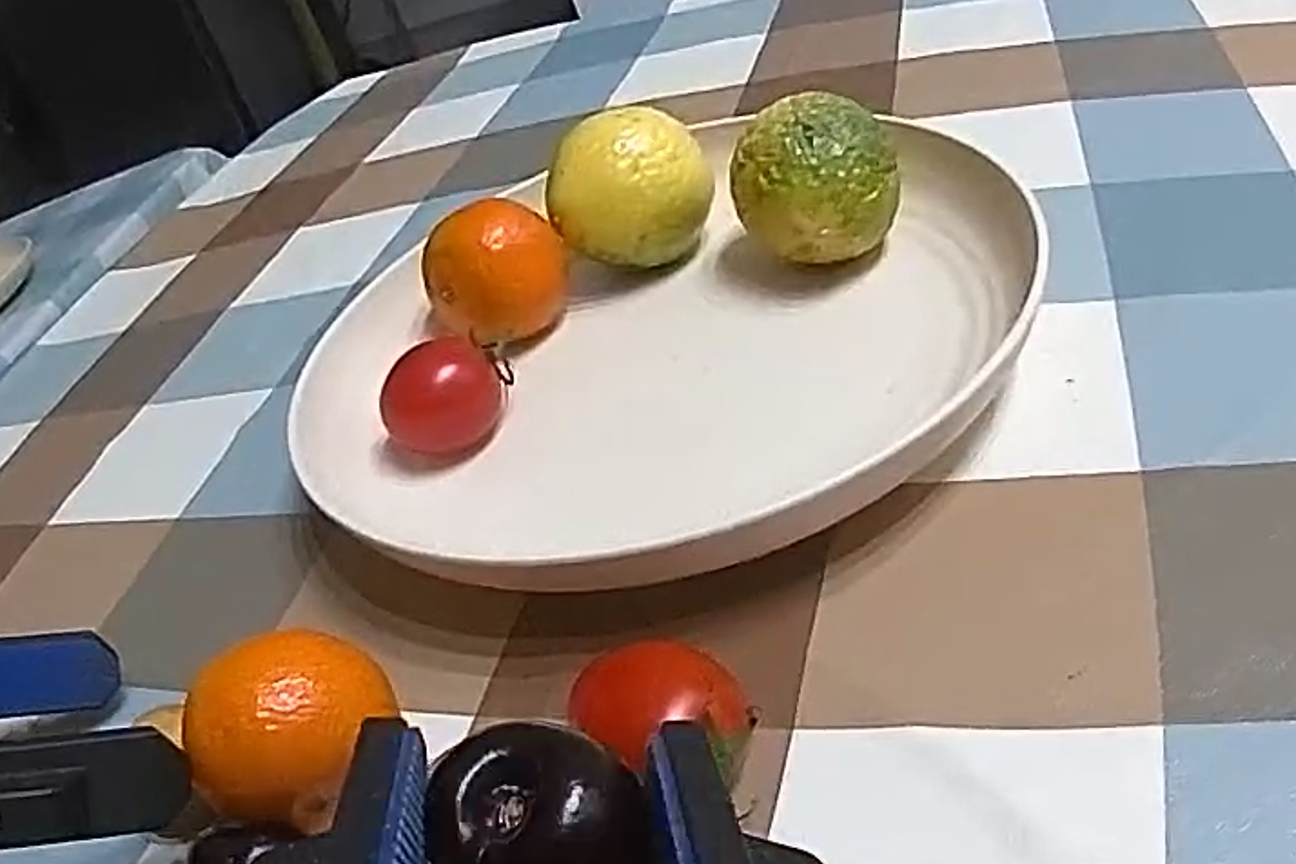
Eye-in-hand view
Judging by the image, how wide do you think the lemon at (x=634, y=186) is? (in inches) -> 2 inches or so.
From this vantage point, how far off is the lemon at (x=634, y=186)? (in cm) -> Maybe 30 centimetres.
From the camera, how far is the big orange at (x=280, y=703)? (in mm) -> I'd estimate 189 millimetres.
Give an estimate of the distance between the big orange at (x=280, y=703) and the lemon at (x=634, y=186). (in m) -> It's about 0.18 metres.
